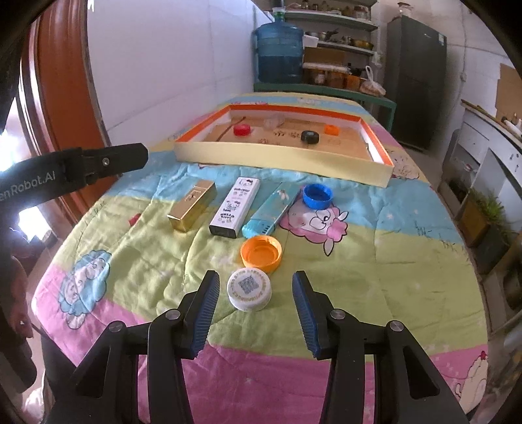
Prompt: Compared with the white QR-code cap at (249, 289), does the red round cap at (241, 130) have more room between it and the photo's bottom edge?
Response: Yes.

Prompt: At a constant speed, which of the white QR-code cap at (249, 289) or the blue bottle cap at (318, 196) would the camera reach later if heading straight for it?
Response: The blue bottle cap.

